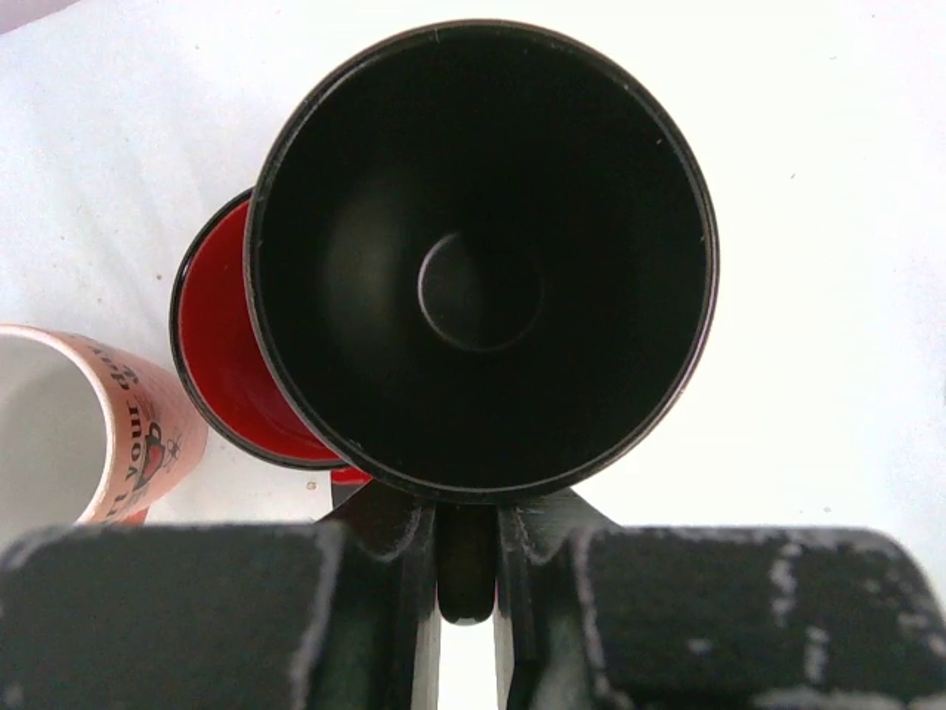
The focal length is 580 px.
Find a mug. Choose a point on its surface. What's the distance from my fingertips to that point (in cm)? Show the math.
Where the fingertips would meet: pixel (470, 428), depth: about 14.9 cm
Mug: pixel (481, 259), depth: about 14.5 cm
Forward = object depth - fingertip depth = 14.5 - 14.9 = -0.4 cm
Right of the fingertips: about 0.3 cm
Down from the fingertips: about -4.3 cm
Straight-line distance = sqrt(forward^2 + right^2 + down^2) = sqrt((-0.4)^2 + 0.3^2 + (-4.3)^2) = 4.3 cm
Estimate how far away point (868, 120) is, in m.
0.263
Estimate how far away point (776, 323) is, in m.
0.256
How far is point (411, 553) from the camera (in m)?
0.068
